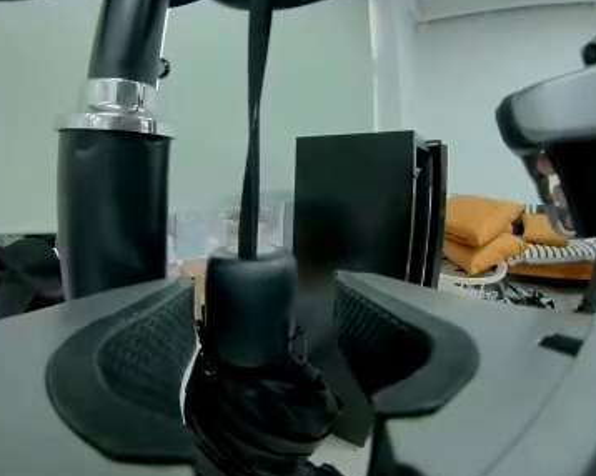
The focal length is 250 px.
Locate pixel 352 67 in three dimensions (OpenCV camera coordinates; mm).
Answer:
(412, -1149, 1457)

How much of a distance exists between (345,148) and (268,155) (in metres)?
0.438

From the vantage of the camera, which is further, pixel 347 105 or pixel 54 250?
pixel 347 105

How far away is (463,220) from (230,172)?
1.219 m

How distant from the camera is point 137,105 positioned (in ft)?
0.246

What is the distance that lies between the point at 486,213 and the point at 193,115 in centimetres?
146.6

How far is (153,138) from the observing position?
0.267 ft

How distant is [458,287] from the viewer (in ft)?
3.971

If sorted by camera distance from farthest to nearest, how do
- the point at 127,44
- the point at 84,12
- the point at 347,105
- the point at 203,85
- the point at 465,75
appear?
the point at 465,75 > the point at 347,105 > the point at 203,85 > the point at 84,12 > the point at 127,44

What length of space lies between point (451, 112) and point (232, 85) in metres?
2.662

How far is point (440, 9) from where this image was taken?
1.931 metres

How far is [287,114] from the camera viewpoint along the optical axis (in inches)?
40.47

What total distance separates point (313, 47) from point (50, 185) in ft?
4.339

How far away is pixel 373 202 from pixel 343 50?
131.5 cm

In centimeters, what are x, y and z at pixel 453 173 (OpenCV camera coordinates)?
(173.3, -61.1, 253.0)

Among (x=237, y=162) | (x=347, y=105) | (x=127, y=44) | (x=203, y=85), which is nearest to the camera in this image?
(x=127, y=44)

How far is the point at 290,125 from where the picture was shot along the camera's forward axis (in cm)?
106.3

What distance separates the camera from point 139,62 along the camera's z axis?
0.234 ft

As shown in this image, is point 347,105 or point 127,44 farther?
point 347,105

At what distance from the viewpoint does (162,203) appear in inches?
3.76

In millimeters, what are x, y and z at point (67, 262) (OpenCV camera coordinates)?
(-91, 16, 81)

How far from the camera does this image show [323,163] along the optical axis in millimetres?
697

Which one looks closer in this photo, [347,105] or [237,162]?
[237,162]
